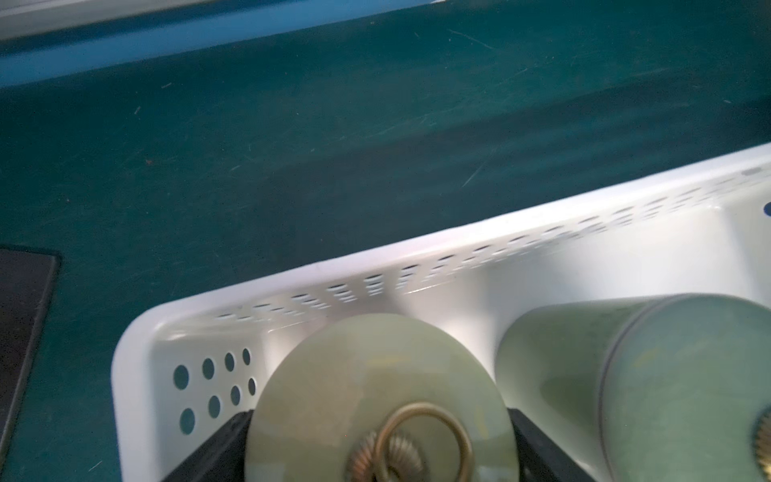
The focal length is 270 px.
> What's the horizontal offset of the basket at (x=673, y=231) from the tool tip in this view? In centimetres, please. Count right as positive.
+18.6
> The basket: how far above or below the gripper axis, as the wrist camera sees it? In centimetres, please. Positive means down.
-2.7
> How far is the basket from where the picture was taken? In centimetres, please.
17.1
